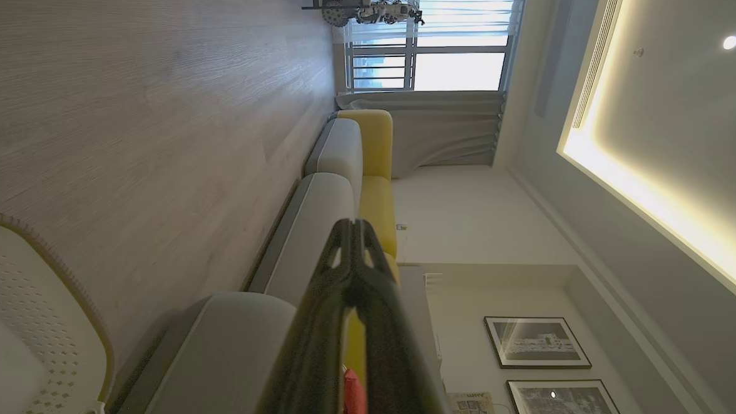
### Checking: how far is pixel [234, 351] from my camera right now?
around 0.60 m

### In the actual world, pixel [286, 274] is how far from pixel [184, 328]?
around 0.50 m

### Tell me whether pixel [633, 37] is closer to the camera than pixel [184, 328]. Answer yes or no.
no

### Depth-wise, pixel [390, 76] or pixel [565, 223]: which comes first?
pixel [565, 223]

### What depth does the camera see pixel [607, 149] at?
around 2.70 m

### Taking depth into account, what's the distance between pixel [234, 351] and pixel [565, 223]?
around 3.28 m

